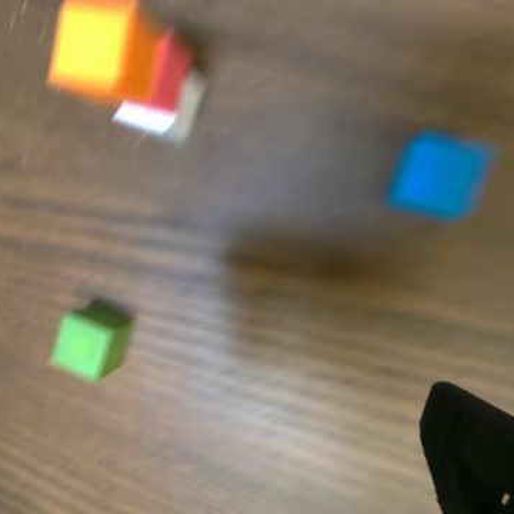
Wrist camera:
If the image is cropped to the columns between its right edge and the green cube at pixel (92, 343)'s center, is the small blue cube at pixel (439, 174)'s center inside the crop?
yes
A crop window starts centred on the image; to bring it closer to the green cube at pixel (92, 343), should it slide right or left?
left
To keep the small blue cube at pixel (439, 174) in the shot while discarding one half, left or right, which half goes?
left
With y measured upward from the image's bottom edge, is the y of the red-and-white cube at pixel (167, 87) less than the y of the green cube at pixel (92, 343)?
no
